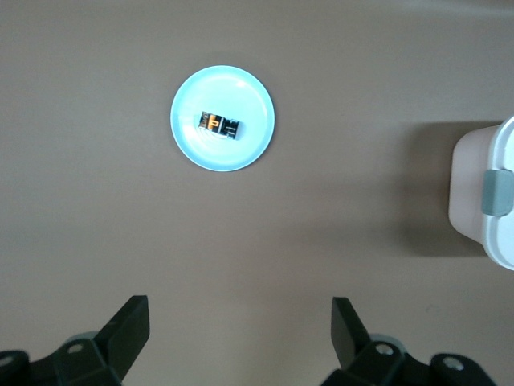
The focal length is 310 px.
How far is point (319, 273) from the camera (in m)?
0.615
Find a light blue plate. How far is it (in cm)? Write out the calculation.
Position in the image: (226, 92)
Edge pixels: (170, 118), (274, 118)
Apparent size = 274 - 170 = 104 px
Physical size ≈ 18.6 cm
Depth = focal length · physical size / apparent size = 310 · 18.6 / 104 = 55.4 cm
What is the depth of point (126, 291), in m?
0.621
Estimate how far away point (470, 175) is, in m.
0.507
